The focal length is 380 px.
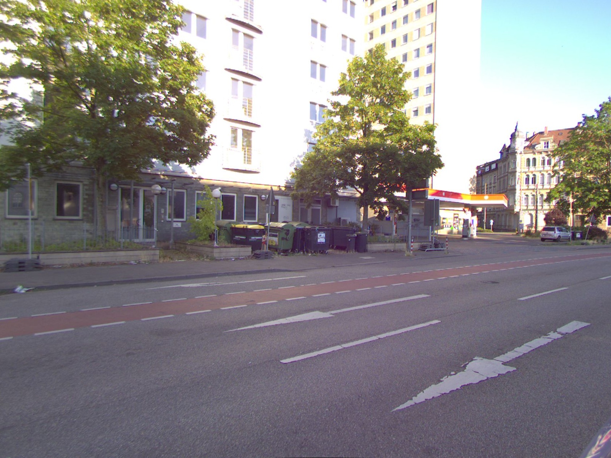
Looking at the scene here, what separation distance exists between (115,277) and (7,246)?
4.90m

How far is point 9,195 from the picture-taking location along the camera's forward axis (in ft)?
52.7

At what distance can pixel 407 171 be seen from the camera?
19.1 meters

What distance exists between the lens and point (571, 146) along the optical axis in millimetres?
44852

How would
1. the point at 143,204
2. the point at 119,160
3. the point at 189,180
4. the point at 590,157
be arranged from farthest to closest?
1. the point at 590,157
2. the point at 189,180
3. the point at 143,204
4. the point at 119,160

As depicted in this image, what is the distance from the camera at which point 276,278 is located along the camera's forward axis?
1107 cm

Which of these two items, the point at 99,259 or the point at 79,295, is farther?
the point at 99,259

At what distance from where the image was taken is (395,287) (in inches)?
366

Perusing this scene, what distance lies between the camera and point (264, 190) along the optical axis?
23763 mm

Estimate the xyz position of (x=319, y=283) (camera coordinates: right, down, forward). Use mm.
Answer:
(398, 1402, 10181)

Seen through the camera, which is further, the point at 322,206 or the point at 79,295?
the point at 322,206

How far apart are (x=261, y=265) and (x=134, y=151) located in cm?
555

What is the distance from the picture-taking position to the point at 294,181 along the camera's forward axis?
2046 centimetres

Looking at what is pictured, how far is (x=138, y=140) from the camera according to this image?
12637 mm

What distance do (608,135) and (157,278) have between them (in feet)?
172

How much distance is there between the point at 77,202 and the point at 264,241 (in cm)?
879

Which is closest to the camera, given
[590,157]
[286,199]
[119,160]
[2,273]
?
[2,273]

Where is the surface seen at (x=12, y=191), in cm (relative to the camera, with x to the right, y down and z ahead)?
(-1200, -149, 1611)

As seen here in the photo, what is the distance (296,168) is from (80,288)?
1311cm

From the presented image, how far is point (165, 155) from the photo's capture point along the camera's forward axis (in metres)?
13.9

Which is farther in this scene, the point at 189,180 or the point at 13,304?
the point at 189,180

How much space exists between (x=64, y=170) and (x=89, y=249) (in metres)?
6.29

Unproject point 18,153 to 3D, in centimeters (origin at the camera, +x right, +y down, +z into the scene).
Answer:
(-882, -224, 1207)
